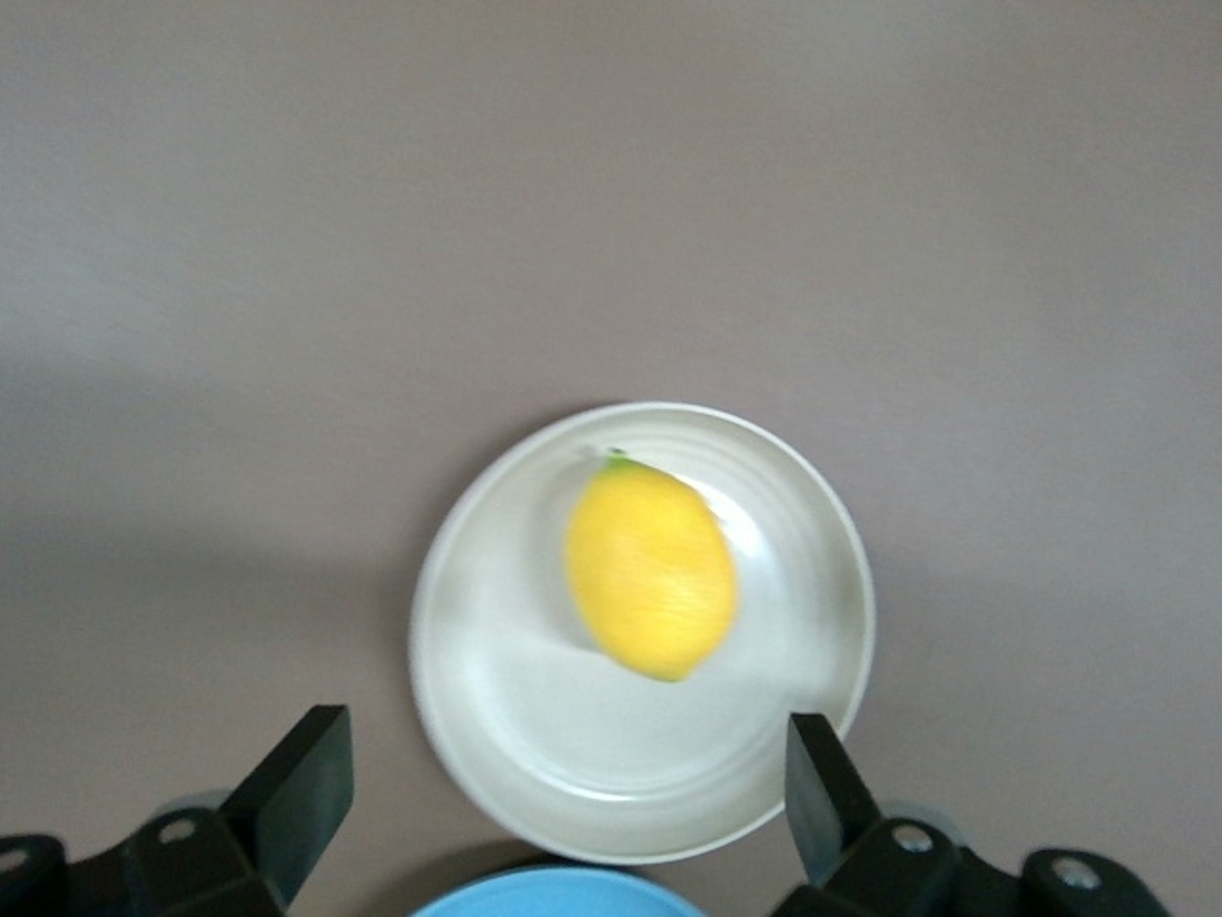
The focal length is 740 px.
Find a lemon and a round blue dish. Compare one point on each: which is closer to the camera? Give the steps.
Lemon: pixel (646, 553), depth ~ 25.7 cm
Round blue dish: pixel (545, 889), depth ~ 29.7 cm
Compare the depths: 25.7 < 29.7
Closer to the camera: lemon
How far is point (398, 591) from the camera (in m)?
0.299
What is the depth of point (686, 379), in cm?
31.6
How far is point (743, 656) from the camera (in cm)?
31.1
